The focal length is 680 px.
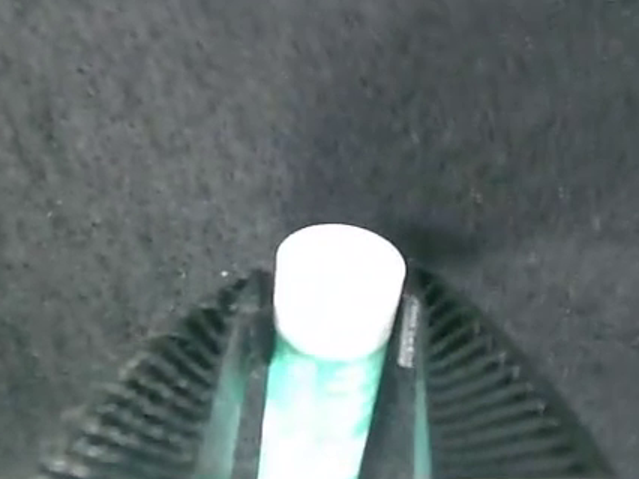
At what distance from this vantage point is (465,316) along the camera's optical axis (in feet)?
0.37

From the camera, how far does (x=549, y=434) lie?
0.09 meters

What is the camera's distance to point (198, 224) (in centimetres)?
13.5

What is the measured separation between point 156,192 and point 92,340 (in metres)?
0.04

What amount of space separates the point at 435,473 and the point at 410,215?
56 mm

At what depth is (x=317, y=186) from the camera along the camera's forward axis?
13.0cm

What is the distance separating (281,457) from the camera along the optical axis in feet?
0.43

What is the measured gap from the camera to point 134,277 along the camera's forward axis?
0.462 ft

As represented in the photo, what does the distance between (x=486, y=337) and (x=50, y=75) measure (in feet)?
0.30

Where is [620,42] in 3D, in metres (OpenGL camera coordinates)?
(0.052, 0.034, -0.115)

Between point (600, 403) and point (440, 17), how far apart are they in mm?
86

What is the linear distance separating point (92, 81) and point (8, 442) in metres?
0.09

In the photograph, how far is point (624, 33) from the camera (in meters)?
0.12

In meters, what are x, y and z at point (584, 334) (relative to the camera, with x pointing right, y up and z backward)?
(0.053, -0.019, -0.137)

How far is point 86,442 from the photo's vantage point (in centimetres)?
9.0

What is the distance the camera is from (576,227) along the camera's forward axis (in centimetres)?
12.9

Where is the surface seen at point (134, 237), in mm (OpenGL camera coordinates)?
(-37, 0, -138)
